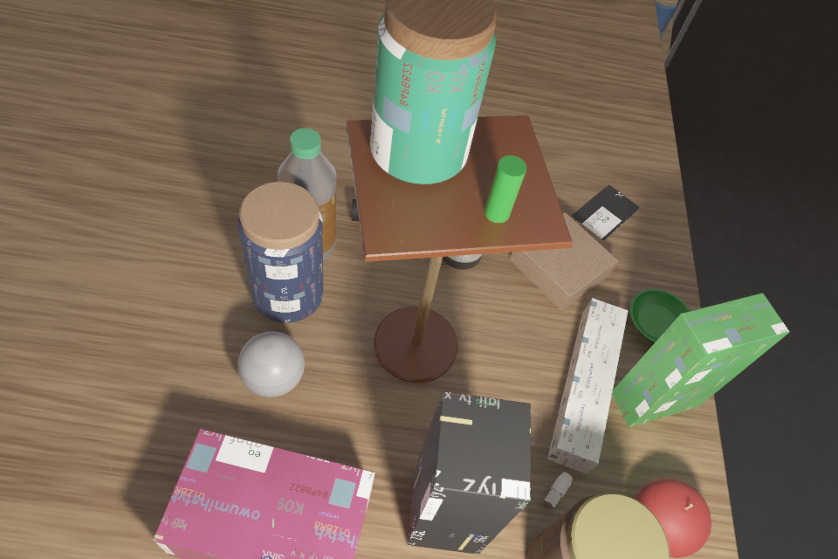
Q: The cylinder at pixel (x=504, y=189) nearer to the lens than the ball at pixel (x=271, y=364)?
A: Yes
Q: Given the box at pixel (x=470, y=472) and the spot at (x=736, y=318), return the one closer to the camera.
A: The box at pixel (x=470, y=472)
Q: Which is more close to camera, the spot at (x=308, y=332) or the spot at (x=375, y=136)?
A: The spot at (x=375, y=136)
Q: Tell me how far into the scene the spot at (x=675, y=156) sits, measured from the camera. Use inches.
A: 37.5 inches
